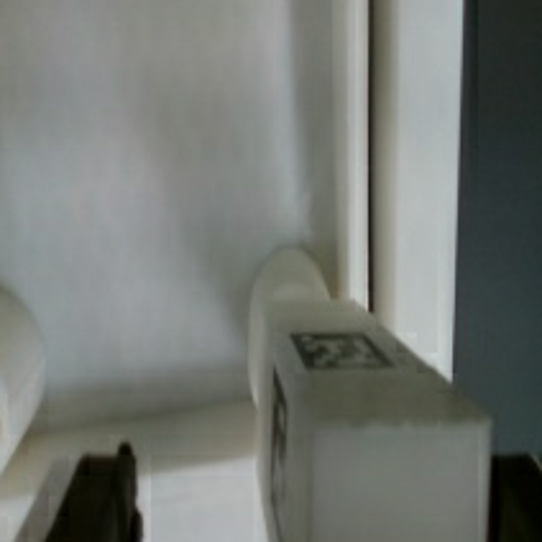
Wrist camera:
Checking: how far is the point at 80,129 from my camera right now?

The depth is 14.9 cm.

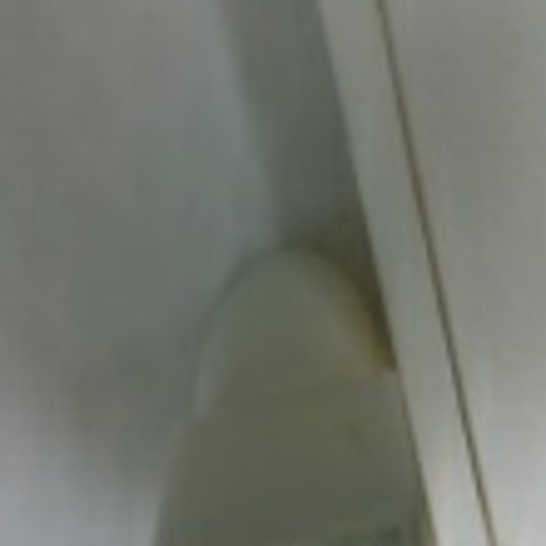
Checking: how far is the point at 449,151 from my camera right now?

The depth is 9.7 cm.

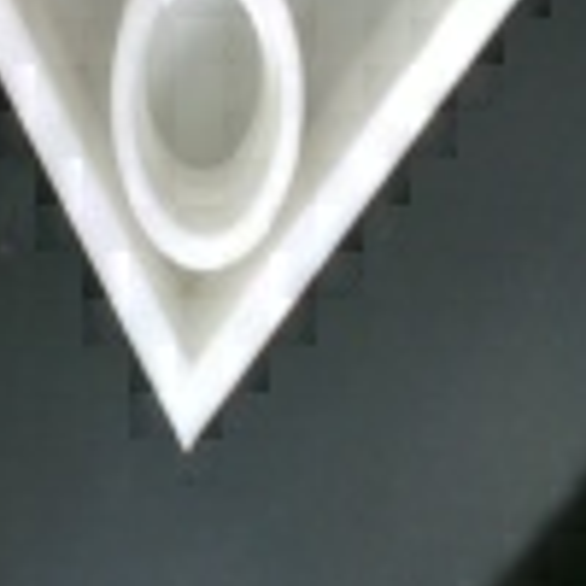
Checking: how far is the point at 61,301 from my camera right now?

The depth is 18.6 cm.

